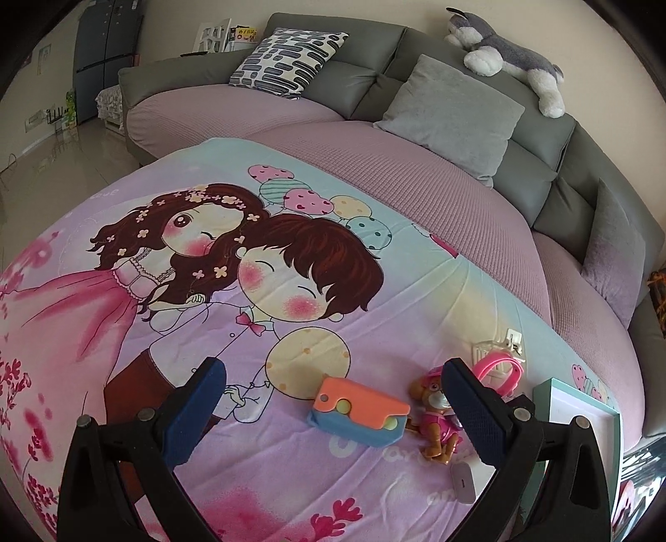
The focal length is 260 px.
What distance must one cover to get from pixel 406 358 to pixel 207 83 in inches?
52.88

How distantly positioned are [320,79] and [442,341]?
1.02 meters

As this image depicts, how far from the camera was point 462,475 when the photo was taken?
140 millimetres

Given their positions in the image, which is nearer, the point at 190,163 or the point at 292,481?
the point at 292,481

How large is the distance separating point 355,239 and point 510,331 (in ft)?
0.65

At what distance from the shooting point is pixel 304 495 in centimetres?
12.8

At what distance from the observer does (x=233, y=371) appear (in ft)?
0.56

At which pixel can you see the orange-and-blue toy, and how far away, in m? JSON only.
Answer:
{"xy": [358, 416], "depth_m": 0.158}

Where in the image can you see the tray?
(583, 410)

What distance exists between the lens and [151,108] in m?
0.58

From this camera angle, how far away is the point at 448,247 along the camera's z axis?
1.135ft

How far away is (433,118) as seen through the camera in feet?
1.92

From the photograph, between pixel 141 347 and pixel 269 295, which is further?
pixel 269 295

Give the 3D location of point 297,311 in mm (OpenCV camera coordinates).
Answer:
(-29, 21, 216)

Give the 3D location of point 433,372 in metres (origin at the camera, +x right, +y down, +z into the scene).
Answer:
(0.080, 0.067, 0.182)

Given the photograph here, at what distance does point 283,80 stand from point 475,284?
3.011 feet

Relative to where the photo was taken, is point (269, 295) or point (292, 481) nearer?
point (292, 481)

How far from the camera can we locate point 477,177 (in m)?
0.61

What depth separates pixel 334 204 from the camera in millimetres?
323
